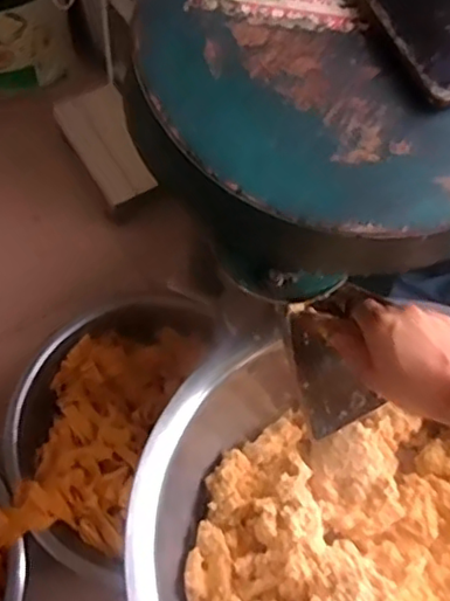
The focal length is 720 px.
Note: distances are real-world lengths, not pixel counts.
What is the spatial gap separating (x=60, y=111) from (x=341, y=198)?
1.363 metres

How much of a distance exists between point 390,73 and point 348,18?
0.169 feet

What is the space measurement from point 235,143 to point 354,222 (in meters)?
0.087

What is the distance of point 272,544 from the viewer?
70.6cm

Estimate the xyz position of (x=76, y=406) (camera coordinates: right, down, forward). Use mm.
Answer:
(-299, 209, 1438)

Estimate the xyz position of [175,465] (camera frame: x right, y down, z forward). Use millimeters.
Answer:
(-50, 163, 729)

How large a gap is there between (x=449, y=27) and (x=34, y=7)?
4.545 ft

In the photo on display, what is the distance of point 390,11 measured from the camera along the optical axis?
0.465m

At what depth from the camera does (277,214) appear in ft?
1.357

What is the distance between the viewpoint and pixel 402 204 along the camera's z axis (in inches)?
16.75

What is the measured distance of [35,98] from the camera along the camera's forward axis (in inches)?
70.11

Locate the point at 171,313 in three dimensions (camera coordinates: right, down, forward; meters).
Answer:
(-0.109, 0.024, 1.439)

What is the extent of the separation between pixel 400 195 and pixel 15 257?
1.398 metres

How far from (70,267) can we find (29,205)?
19.0 cm

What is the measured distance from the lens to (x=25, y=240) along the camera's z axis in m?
1.707

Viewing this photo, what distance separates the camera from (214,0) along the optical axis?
463mm

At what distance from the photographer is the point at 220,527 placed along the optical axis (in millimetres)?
721

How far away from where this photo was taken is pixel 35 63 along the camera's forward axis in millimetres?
1708
